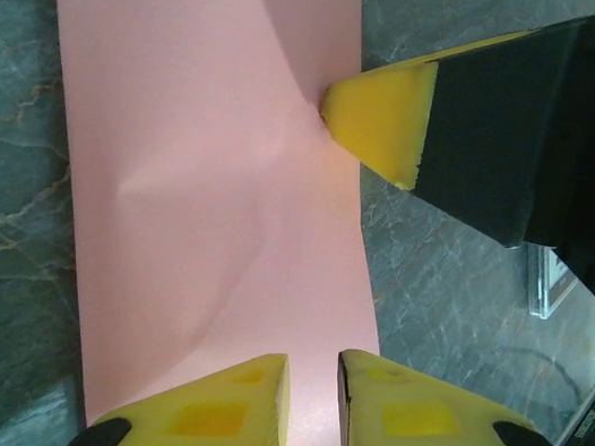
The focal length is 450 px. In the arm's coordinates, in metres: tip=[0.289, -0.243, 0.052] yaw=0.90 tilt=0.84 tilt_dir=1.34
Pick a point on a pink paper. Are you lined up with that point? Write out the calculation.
Pink paper: at (220, 251)
Going straight down, the gripper lands at: (210, 324)
Offset right in the image ≈ 0.004 m
Offset up in the image ≈ 0.020 m
Image right, in the arm's axes = (cos(yaw), sin(yaw)) = (cos(0.90), sin(0.90)) = (0.622, 0.783)
Image up, in the arm's axes = (-sin(yaw), cos(yaw)) = (-0.783, 0.622)
Move = offset right × image right + offset up × image up = 0.004 × (0.622, 0.783) + 0.020 × (-0.783, 0.622) = (-0.013, 0.016) m
New position = tip + move = (0.289, -0.243) + (-0.013, 0.016) = (0.276, -0.227) m
Length of the move = √((-0.013)² + 0.016²) = 0.021 m
Lined up (within 0.02 m)? 0.021 ≥ 0.02, so no
